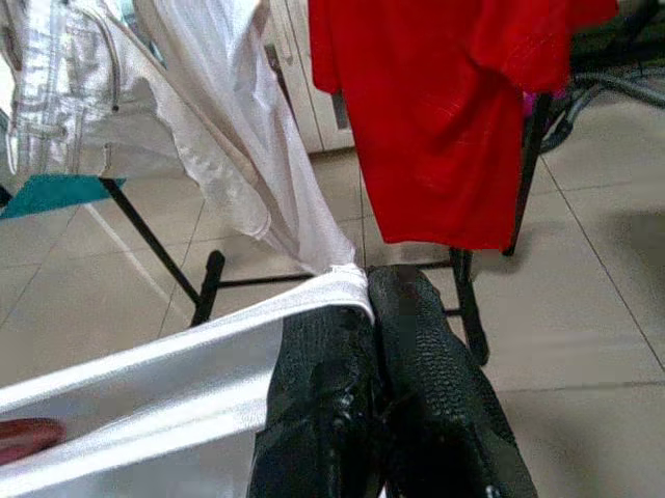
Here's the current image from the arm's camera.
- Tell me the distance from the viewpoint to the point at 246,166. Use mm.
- 663 mm
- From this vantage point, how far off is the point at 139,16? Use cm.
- 58.6 cm
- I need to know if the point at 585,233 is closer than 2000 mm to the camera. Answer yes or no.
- yes
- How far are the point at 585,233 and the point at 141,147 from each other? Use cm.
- 96.6 cm
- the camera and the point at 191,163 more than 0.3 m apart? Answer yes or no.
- yes
